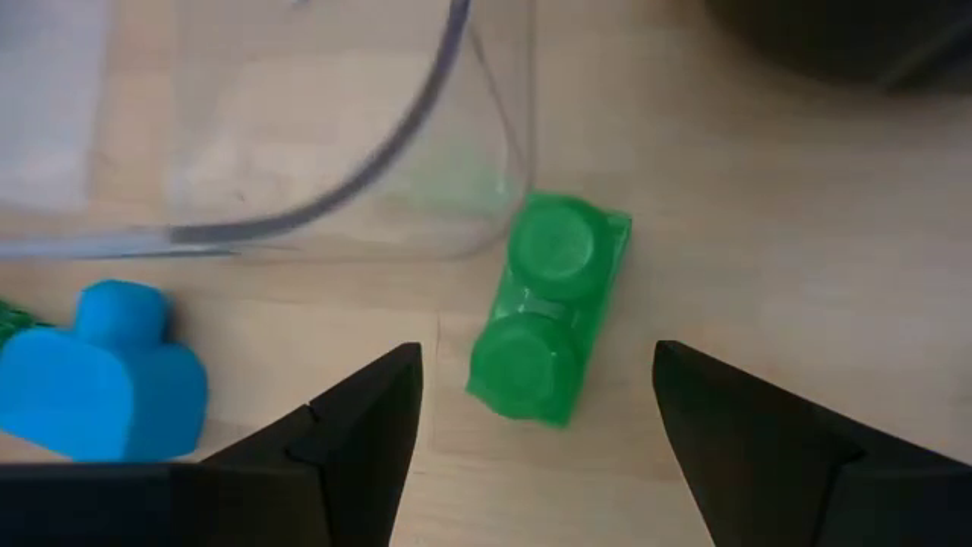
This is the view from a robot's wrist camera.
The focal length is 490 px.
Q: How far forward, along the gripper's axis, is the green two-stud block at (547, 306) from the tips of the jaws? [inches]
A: Roughly 0.9 inches ahead of the tips.
